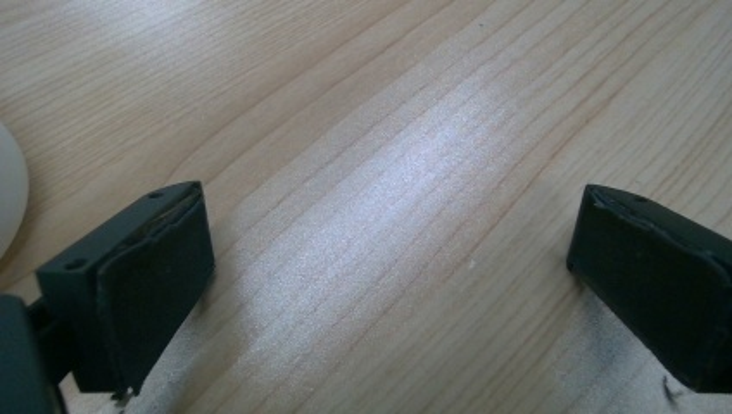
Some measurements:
Estimate depth: pixel (681, 99).
12.3 cm

Estimate depth: pixel (202, 37).
12.7 cm

Estimate depth: pixel (223, 288).
9.4 cm

Estimate depth: pixel (271, 345).
8.9 cm

Estimate depth: pixel (667, 325).
6.5 cm

Estimate depth: pixel (406, 318).
9.3 cm

What is the depth value of pixel (249, 69)?
12.2 cm

